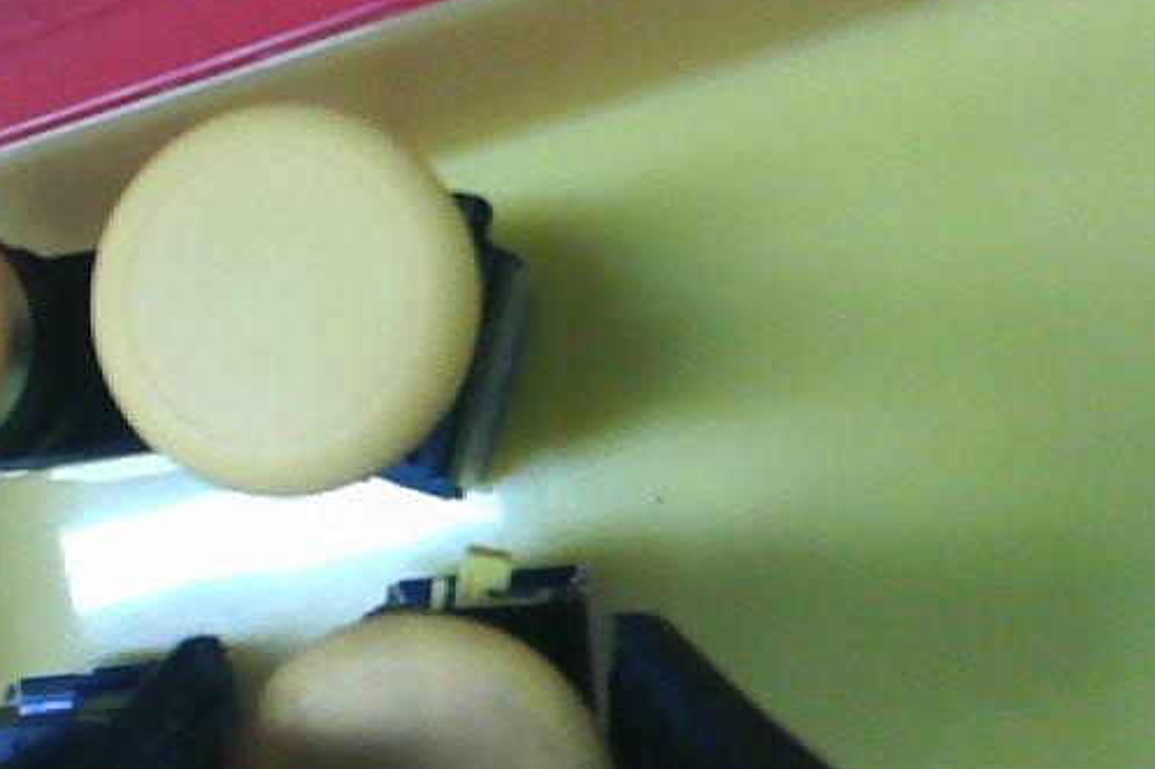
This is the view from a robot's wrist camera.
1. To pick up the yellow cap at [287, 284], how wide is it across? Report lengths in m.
Best guess: 0.039 m.
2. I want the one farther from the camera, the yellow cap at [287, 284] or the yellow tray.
I think the yellow tray.
